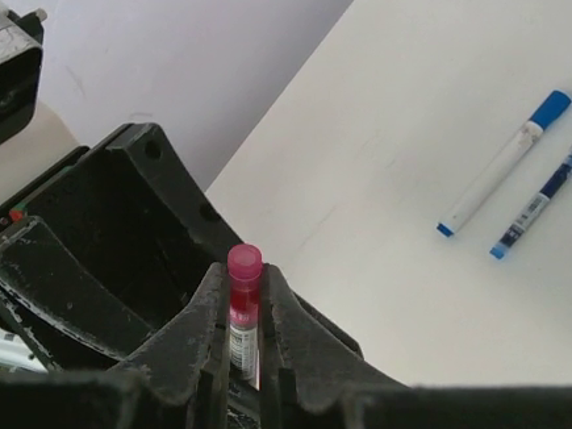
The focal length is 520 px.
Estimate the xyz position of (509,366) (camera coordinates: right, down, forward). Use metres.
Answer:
(0.154, 0.105, 0.363)

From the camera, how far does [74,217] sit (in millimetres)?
177

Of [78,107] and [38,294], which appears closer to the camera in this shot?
[38,294]

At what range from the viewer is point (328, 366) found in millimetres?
80

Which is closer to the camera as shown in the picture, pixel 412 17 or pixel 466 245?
pixel 466 245

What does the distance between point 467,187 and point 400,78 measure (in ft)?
0.57

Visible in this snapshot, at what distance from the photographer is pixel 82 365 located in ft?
0.56

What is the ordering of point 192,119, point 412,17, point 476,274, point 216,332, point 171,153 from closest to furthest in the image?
point 216,332 < point 171,153 < point 476,274 < point 412,17 < point 192,119

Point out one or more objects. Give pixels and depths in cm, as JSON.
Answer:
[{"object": "white pen", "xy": [491, 178], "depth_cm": 42.7}, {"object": "blue pen", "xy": [545, 198], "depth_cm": 39.5}]

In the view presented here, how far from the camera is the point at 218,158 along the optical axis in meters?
0.79

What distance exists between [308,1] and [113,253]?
631 mm

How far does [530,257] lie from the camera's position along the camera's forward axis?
0.39m

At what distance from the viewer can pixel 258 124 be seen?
70.8 centimetres

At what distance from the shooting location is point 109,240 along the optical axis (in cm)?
18.9

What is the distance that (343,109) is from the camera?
0.60 m

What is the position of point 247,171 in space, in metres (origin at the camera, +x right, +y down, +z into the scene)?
(-0.051, -0.056, 0.675)

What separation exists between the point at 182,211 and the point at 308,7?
24.46 inches

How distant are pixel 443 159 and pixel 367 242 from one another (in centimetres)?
10.3
